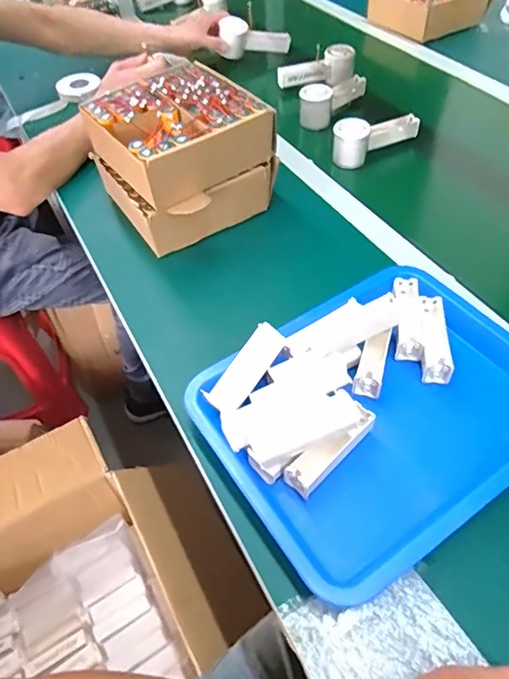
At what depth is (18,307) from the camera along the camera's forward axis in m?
1.026

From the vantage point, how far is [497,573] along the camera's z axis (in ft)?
1.418

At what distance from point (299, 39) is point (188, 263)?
1.267m

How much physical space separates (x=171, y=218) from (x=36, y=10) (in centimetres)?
71.6

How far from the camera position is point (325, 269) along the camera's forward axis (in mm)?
680

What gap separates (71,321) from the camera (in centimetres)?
120.5

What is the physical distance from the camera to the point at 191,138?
611mm

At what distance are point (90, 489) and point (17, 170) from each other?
1.719 ft

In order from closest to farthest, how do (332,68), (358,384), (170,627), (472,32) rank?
(358,384) → (170,627) → (332,68) → (472,32)

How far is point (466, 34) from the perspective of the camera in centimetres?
118.5

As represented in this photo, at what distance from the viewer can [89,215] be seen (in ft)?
2.528

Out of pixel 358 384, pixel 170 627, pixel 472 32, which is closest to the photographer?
pixel 358 384

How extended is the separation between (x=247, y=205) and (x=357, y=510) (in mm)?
455

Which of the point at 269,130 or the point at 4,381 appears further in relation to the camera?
the point at 4,381

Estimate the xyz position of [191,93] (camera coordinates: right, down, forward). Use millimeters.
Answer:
(-84, -327, 662)

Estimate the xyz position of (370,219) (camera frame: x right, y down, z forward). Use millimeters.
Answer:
(169, -174, 722)

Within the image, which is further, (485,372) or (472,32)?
(472,32)

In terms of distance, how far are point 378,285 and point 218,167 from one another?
25.8 cm

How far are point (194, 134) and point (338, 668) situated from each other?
0.573 meters

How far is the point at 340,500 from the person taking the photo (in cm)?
47.1

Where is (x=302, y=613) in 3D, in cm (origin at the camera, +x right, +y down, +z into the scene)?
(3.9, 22.3, 40.5)

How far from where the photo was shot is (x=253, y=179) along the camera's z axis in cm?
70.0

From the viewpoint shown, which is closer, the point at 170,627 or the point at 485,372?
the point at 485,372
